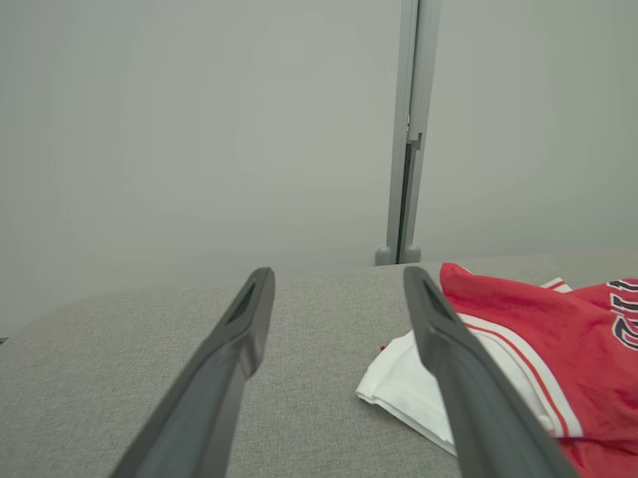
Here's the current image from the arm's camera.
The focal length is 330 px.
From where the camera stands, is the spot at 590,336 or the spot at 492,60 closer?
The spot at 590,336 is closer.

Estimate the camera's range to the spot at 473,315. Measure in centimetres.
I'd say 27.1 cm.

The spot at 131,28 closer than the spot at 388,358? Return a boolean.
false

For this image, determine the depth of the spot at 207,160. Measure in centimetres.
It's about 67.4 cm away.

Find the depth of the spot at 423,177. Measure in centimetres.
It's about 72.1 cm away.

